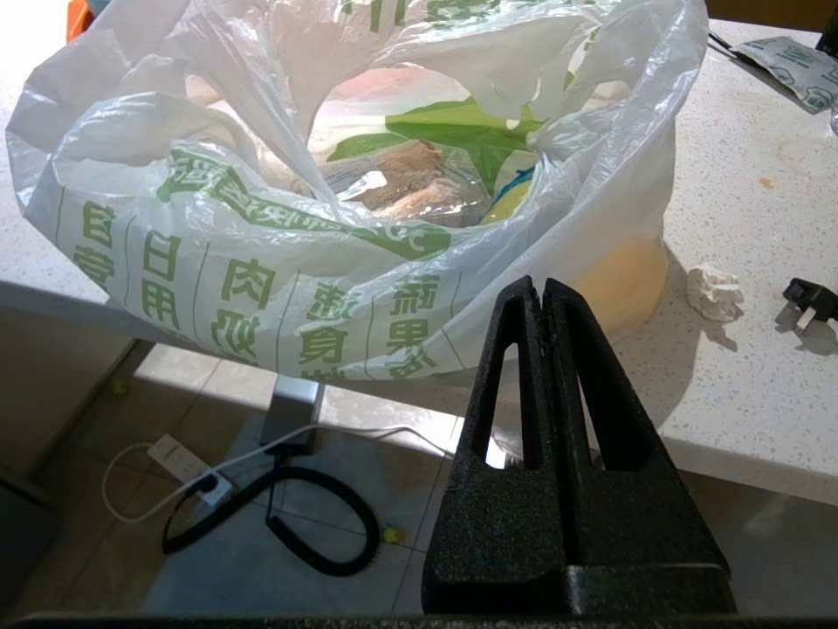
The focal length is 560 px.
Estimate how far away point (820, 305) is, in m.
0.40
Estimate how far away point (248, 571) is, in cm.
107.5
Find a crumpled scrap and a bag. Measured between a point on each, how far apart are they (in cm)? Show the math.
Crumpled scrap: pixel (713, 291), depth: about 41.4 cm
Bag: pixel (280, 218), depth: about 33.1 cm
Gap in the image plane: about 29.0 cm
Depth gap = 41.4 - 33.1 = 8.3 cm
Distance = sqrt(gap in the image plane^2 + depth gap^2) = sqrt(29.0^2 + 8.3^2) = 30.2 cm
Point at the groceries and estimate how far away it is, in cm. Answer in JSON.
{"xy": [420, 175], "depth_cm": 46.2}
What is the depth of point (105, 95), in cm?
35.1
